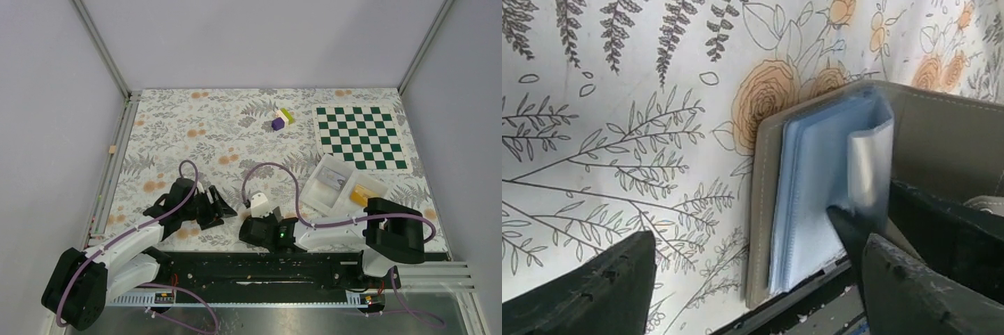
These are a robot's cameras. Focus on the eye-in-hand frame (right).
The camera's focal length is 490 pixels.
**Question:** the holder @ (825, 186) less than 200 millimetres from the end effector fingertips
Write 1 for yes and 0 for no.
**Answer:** 1

